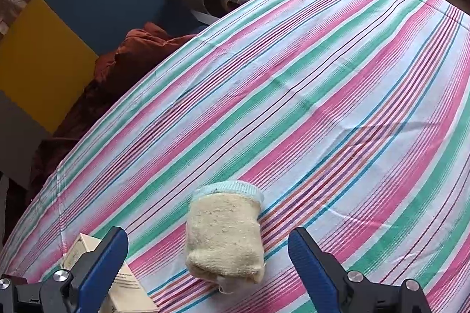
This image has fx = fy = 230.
Question: Any idea how wide the rolled beige sock is? Report lengths in cm.
Answer: 5.2 cm

Question: The sheet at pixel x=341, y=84 or the rolled beige sock, farther from camera?
Answer: The sheet

Question: From this vantage point, how far off is the rust-red blanket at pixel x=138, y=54? Report lengths in cm.
Answer: 35.6 cm

